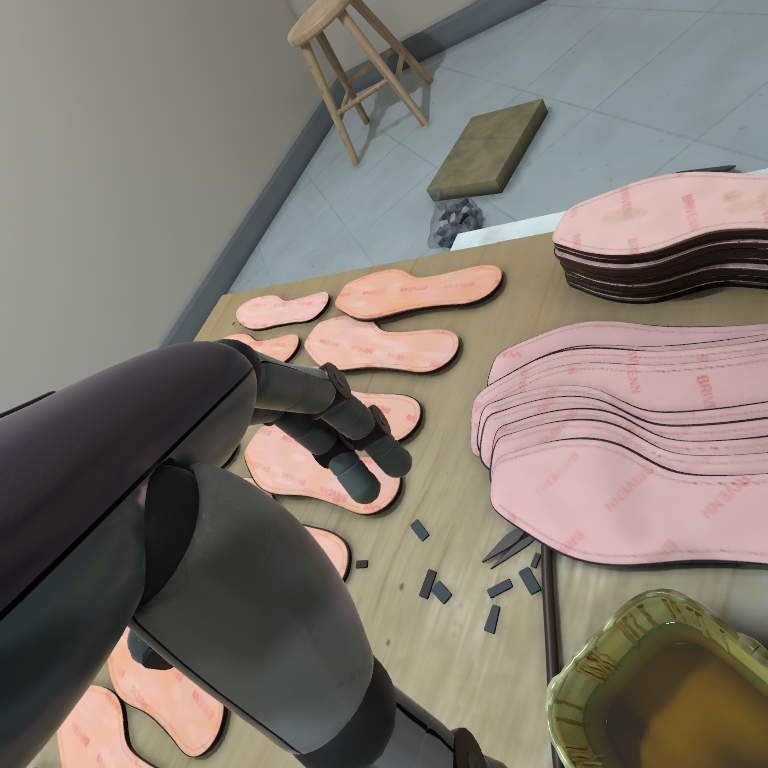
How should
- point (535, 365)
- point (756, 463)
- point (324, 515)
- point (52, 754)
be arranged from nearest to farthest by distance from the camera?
1. point (756, 463)
2. point (535, 365)
3. point (324, 515)
4. point (52, 754)

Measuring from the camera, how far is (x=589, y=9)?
156.8 centimetres

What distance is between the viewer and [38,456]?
0.066m

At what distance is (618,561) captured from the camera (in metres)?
0.323

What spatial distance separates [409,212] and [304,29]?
71.0cm

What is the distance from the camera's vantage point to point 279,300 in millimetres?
800

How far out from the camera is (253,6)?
2057mm

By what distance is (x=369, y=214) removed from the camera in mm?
1679

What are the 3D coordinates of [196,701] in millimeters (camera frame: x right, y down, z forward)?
(-171, 290, 463)

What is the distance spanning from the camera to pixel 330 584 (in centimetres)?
9.0

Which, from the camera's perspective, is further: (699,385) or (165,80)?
(165,80)

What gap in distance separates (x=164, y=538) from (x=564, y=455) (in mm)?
338

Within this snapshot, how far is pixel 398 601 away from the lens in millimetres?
407

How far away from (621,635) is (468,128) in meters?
1.538

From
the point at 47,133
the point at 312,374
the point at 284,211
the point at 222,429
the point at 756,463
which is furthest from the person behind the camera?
the point at 284,211

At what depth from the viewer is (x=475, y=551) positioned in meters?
0.392

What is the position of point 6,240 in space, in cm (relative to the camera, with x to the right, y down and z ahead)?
(-111.7, -42.5, 150.2)

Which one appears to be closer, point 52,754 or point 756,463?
point 756,463

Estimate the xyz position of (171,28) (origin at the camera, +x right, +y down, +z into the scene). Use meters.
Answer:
(-0.763, -1.276, 1.823)

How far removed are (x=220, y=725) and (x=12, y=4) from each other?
199.2 cm

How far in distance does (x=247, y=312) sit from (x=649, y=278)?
24.34 inches

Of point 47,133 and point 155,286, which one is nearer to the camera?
point 47,133

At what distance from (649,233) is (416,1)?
209.2 cm
